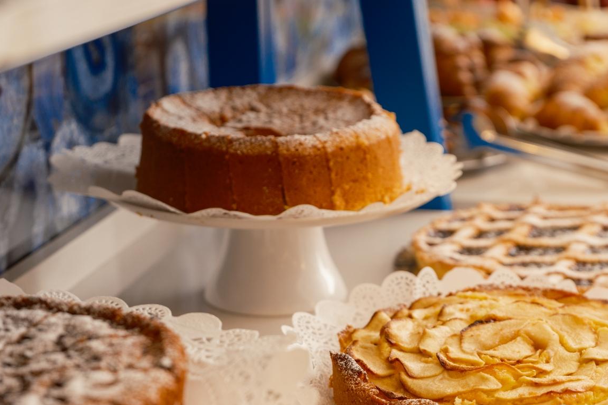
* **est. length of the white ceramic cake stand seen at (258, 242):** 0.320 metres.
* **the white ceramic cake stand seen at (258, 242) depth value:** 1.161 metres.
